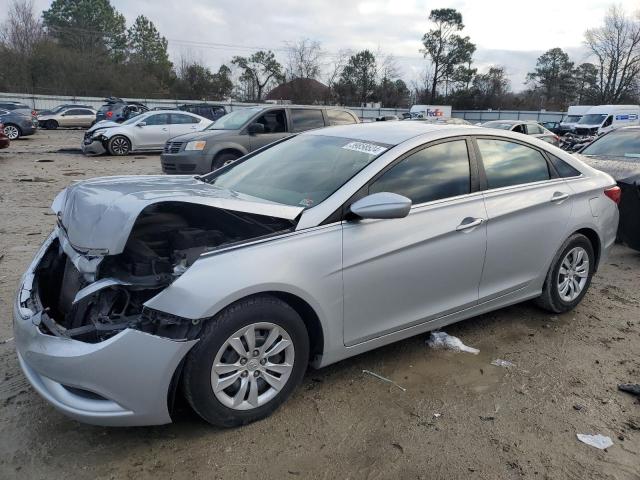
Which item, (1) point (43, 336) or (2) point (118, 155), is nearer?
(1) point (43, 336)

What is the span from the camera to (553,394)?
3.20m

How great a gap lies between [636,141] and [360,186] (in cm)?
619

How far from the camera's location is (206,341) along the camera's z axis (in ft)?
8.19

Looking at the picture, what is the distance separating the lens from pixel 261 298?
2.67 metres

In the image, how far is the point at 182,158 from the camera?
10.5 meters

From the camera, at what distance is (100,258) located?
9.19 feet

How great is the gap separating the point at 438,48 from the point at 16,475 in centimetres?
7324

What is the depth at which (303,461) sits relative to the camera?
257cm

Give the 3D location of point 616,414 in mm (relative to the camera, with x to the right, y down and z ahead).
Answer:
(1772, 1043, 3008)

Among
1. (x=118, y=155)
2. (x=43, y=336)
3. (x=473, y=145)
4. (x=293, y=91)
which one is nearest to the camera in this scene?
(x=43, y=336)

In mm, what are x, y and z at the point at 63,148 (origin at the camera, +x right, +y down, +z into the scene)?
(-9404, -3355, 18453)

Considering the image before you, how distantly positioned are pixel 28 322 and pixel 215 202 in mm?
1176

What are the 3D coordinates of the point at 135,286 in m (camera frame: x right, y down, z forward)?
(-0.99, 0.25, 2.69)

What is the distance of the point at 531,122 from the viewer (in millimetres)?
17172

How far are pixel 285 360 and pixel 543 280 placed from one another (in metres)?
2.45

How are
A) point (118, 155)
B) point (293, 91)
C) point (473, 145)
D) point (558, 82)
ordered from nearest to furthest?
1. point (473, 145)
2. point (118, 155)
3. point (293, 91)
4. point (558, 82)

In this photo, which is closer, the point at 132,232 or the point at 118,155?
the point at 132,232

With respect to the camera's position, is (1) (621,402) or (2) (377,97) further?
(2) (377,97)

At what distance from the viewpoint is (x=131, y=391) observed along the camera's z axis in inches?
95.3

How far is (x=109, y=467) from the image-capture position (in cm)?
250

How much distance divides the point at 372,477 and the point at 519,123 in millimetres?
15387

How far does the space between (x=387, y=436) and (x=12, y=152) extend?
18.3 m
